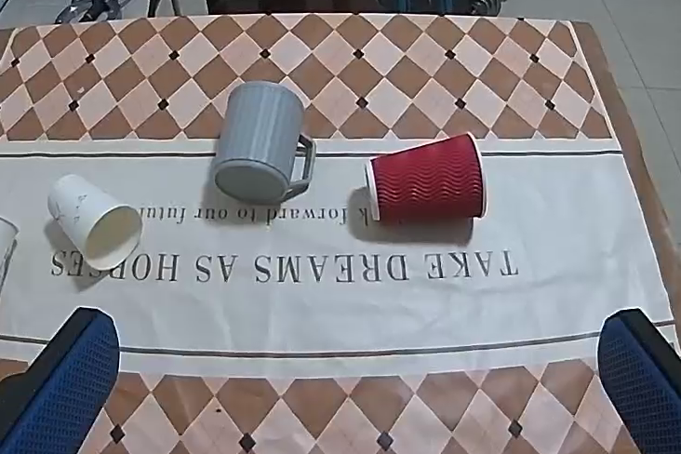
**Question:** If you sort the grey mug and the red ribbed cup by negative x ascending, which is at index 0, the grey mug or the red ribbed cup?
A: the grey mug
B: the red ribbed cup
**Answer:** B

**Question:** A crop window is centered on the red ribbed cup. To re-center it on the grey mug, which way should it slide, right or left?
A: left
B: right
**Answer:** A

